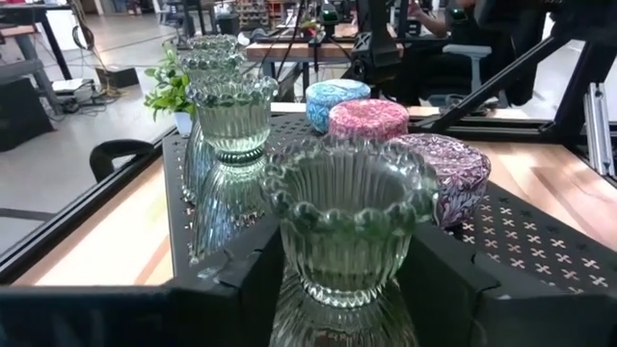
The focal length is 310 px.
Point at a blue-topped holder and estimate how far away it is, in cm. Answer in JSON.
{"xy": [331, 92], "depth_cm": 29.1}
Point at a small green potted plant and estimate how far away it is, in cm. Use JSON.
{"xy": [166, 99], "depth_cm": 53.8}
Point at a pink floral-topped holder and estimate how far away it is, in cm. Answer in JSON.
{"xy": [461, 164], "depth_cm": 18.0}
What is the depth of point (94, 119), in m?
3.135
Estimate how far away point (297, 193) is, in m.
0.091
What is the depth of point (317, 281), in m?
0.087
